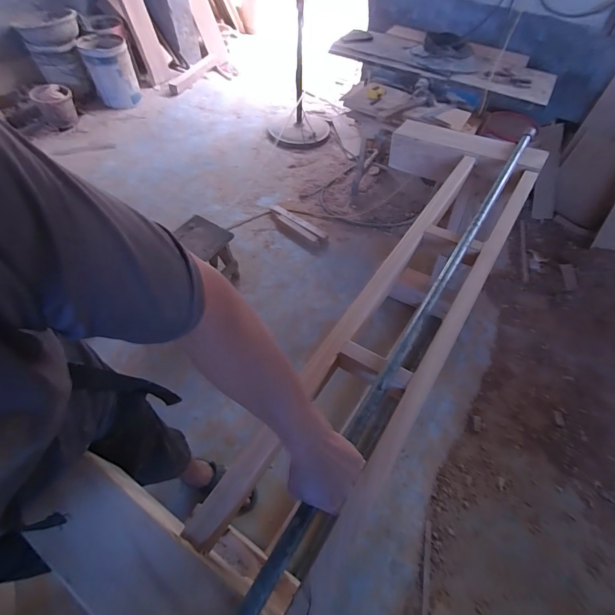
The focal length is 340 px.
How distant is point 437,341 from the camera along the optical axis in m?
0.616

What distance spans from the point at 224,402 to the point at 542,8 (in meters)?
2.317

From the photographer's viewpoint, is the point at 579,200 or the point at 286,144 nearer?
the point at 579,200

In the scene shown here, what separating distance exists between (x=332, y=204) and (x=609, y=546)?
6.180 feet

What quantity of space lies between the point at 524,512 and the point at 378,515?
53.0 centimetres

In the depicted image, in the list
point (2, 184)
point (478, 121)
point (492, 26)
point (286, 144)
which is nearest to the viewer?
point (2, 184)

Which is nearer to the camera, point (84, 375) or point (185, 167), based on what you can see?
point (84, 375)

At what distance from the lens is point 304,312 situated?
62.93 inches

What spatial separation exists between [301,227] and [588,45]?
1.633m

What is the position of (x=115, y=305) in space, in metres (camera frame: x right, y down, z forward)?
(-0.125, 0.000, 0.229)

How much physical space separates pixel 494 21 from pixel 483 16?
6.6cm

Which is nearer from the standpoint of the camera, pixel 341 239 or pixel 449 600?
pixel 449 600

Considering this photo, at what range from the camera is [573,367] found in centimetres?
144.0

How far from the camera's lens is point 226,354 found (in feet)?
1.132

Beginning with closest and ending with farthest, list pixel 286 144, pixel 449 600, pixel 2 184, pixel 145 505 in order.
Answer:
pixel 2 184 → pixel 145 505 → pixel 449 600 → pixel 286 144

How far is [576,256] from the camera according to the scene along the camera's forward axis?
169.8 centimetres

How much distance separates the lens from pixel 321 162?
2206 millimetres

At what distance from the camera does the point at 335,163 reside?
7.153 ft

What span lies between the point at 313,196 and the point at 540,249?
4.211 feet

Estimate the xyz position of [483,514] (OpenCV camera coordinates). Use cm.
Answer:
(62.8, 73.8, 113.5)

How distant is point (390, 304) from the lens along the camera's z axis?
61.23 inches

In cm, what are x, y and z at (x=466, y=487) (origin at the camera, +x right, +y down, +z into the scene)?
(58.0, 65.3, 116.6)

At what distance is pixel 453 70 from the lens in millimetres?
1450
